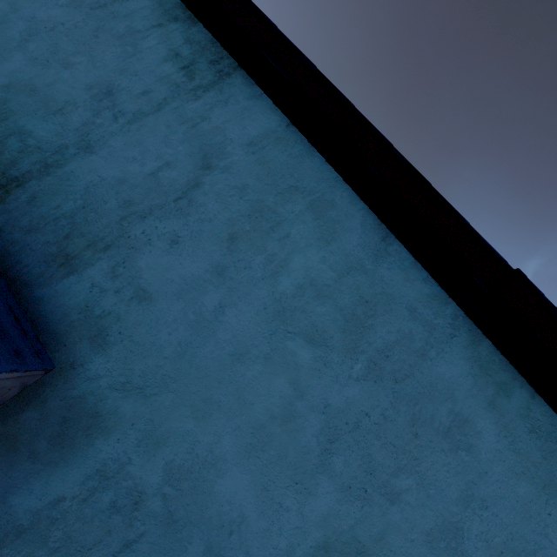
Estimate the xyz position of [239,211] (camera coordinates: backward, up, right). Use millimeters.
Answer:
(-1302, 311, -181)

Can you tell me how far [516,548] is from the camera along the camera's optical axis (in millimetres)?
1027

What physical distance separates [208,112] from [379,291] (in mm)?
1230

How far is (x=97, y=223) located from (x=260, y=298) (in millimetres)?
809

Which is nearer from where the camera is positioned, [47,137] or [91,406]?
[91,406]

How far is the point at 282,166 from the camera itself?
1372 mm

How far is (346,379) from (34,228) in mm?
1506

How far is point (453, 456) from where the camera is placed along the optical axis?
1093mm

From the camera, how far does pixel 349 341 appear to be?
1181 mm

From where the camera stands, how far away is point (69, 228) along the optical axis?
48.9 inches

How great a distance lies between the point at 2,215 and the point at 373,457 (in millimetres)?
1879

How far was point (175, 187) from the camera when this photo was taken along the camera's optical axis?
132cm

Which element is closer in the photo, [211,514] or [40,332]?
[211,514]

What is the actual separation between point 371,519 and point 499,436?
611mm

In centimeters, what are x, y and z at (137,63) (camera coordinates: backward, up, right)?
(-148, 115, -75)

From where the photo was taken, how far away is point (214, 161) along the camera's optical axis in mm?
1360

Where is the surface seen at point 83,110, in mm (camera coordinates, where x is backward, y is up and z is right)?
(-1393, 838, -977)

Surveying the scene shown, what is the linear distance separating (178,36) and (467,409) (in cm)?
233

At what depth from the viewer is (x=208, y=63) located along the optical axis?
1.51 metres

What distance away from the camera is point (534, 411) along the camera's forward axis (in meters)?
1.15

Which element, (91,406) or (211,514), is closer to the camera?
(211,514)
